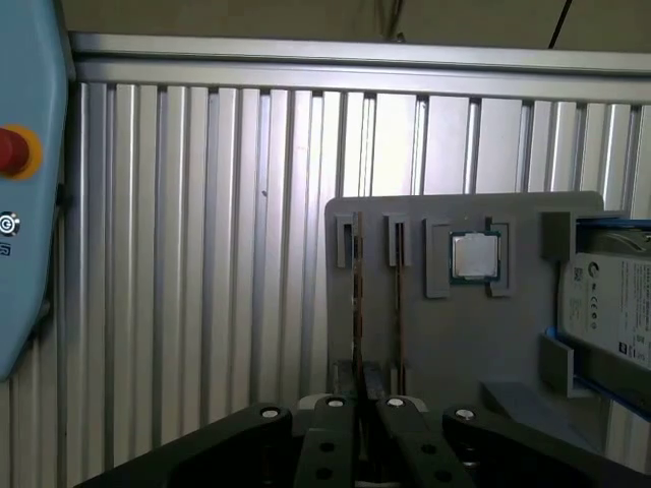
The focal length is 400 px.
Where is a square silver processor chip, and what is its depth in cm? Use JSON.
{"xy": [475, 249], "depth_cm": 28.5}
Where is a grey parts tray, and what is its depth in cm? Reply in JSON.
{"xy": [471, 334], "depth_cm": 30.0}
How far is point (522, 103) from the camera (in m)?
0.295
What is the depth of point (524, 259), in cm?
29.4
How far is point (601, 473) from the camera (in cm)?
7.5
